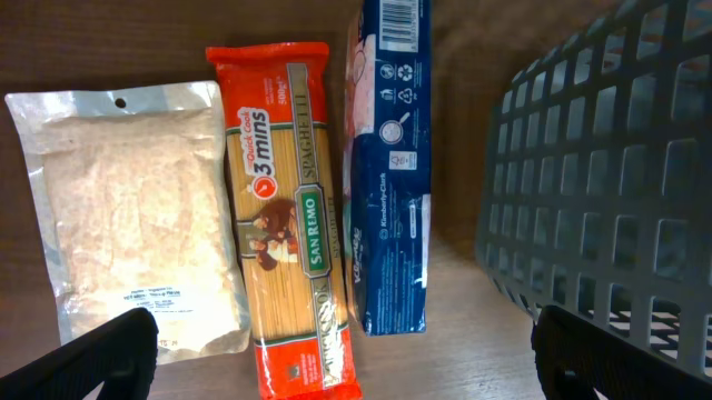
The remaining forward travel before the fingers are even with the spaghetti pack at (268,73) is 24.0cm.
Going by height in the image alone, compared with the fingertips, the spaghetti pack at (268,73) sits higher.
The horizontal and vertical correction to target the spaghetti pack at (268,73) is 7.2cm to the left and 3.6cm up.
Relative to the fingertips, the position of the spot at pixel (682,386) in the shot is lower.
